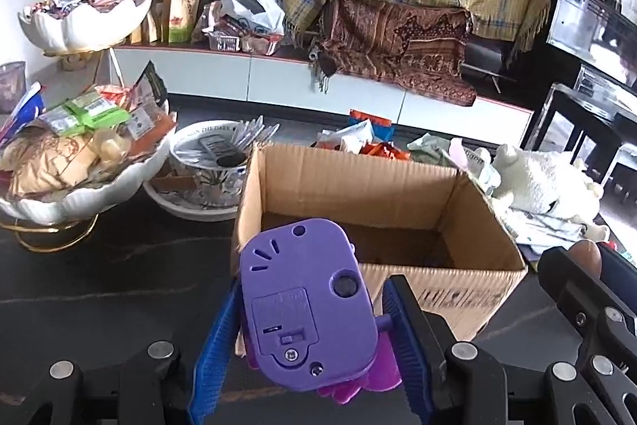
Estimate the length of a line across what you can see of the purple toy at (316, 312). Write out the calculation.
Real span: about 3.9 cm
Edges: (243, 326), (370, 302)
Span in pixels = sqrt((370 - 243)^2 + (326 - 302)^2) = 129 px
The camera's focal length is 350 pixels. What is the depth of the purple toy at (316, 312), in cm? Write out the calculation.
Distance from the camera = focal length * real span / span in pixels = 350 * 3.9 / 129 = 10.6 cm
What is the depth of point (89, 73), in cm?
210.1
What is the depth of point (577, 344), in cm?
35.5
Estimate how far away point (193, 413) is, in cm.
6.4
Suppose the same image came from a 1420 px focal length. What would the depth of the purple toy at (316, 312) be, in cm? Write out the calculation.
Distance from the camera = focal length * real span / span in pixels = 1420 * 3.9 / 129 = 42.9 cm
